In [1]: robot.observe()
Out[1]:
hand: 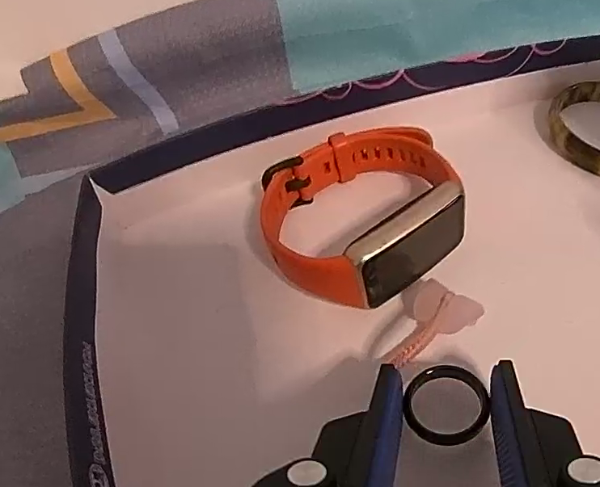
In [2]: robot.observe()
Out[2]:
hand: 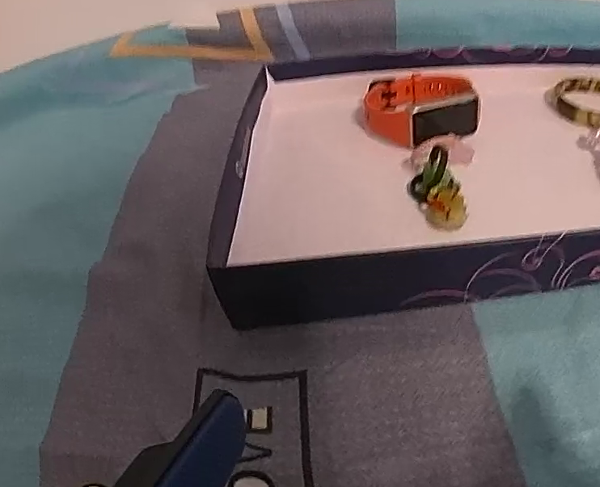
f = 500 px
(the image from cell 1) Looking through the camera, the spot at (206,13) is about 23.1 cm away.
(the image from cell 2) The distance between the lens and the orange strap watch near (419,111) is 24.1 cm.
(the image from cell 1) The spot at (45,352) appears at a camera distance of 16.4 cm.
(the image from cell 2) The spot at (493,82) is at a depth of 29.5 cm.
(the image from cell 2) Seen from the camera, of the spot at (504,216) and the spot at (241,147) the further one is the spot at (241,147).
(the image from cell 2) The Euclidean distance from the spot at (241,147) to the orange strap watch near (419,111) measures 9.1 cm.
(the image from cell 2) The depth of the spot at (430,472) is 13.3 cm.
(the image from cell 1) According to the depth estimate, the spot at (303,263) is 14.3 cm from the camera.
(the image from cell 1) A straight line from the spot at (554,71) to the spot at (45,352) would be 23.8 cm long.
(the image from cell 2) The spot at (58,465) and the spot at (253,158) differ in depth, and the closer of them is the spot at (58,465).
